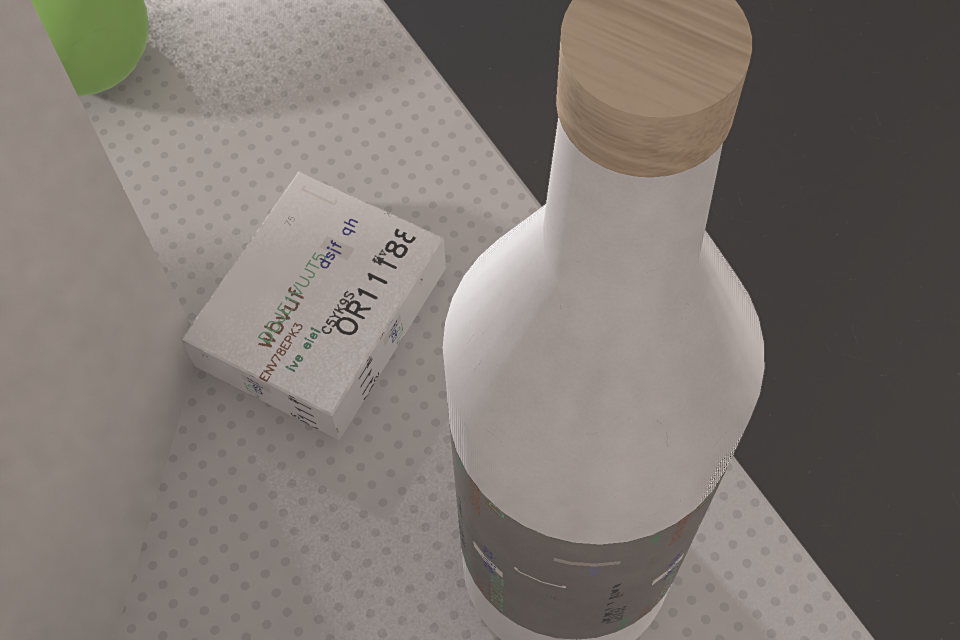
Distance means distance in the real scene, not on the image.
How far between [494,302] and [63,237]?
0.494 ft

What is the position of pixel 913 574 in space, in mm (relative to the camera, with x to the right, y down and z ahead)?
(409, 240, 1223)

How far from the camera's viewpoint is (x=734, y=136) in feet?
4.73

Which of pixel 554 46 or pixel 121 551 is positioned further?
pixel 554 46

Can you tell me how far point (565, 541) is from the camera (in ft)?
1.06

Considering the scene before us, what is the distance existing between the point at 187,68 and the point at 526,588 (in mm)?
307

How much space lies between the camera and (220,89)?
56.8 centimetres

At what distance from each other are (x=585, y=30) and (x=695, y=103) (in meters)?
0.02

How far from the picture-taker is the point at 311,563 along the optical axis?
1.557 feet

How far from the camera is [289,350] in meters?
0.48

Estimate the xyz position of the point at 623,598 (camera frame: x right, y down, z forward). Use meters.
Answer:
(0.042, 0.082, 0.380)

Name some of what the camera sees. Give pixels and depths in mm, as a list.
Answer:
- bottle (606,335): 259 mm

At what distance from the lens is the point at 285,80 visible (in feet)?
1.87

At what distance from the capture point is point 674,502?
0.30 meters

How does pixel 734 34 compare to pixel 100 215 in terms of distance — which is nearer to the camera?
pixel 734 34

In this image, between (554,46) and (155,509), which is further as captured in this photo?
(554,46)

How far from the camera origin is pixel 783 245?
1379mm

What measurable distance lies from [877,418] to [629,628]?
93.1 centimetres
